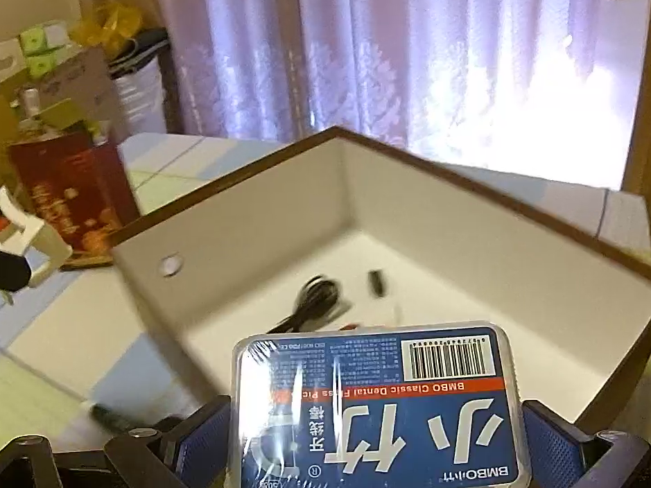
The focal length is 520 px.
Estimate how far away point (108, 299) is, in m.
0.499
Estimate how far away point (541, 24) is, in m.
1.224
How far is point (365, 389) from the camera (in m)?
0.126
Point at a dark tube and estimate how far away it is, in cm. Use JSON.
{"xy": [112, 416], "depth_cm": 37.5}
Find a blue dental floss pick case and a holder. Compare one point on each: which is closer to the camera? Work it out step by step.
Blue dental floss pick case: pixel (379, 419), depth ≈ 12.1 cm
Holder: pixel (22, 233), depth ≈ 22.4 cm
Depths: 12.1 < 22.4
Closer to the camera: blue dental floss pick case
